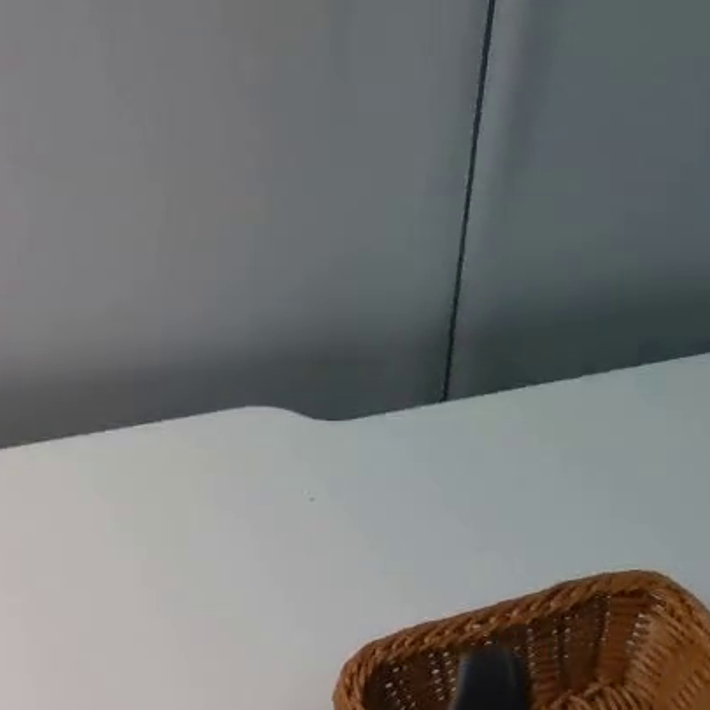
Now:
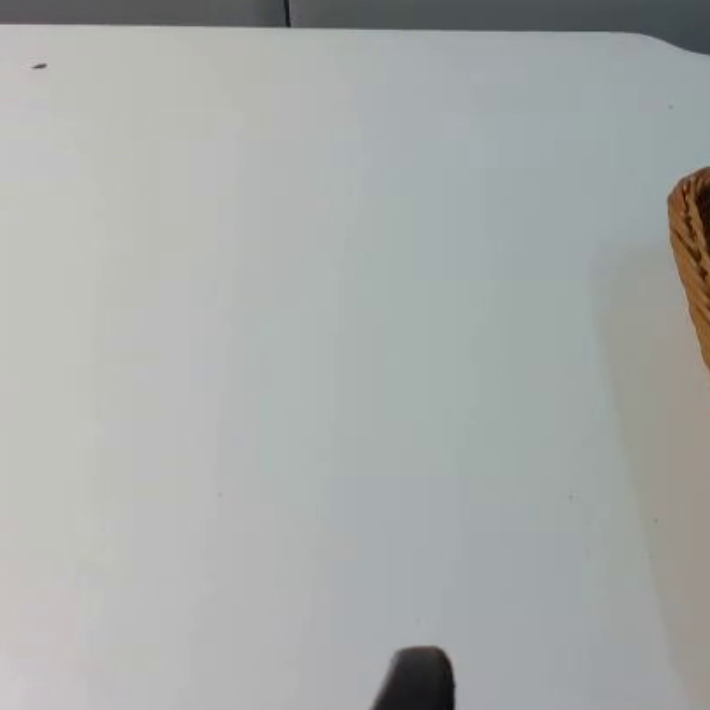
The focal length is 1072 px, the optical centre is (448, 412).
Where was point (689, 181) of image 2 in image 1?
[351, 672]
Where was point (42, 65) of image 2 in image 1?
out of view
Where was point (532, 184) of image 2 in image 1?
[180, 643]
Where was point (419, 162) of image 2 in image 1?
[43, 642]
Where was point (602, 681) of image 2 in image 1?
out of view
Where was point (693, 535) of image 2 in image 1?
out of view
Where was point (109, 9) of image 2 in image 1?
out of view
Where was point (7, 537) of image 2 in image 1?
out of view
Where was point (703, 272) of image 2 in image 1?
out of view
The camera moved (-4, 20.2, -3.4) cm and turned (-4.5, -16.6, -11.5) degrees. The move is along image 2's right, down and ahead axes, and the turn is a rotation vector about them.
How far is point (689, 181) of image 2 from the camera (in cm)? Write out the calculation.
Match in image 1: (351, 672)
Lens distortion: small
Without the rotation = (351, 672) rotated by (4.5, 16.6, 11.5) degrees = (620, 593)
Parallax in y = 593 − 181 = 412 px
Pixels from centre = 593 − 412 = 181 px
Depth = (focal length × move down − pixels from centre × move ahead) ÷ parallax = (1072 × 20.2 − 181 × (-3.4)) ÷ 412 = (21654.4 − (-615.4)) ÷ 412 = 22269.8 ÷ 412 = 54.1 cm
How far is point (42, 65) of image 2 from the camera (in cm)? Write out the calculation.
Match in image 1: out of view, so can't triangulate
Depth by eye ≈ 72.8 cm
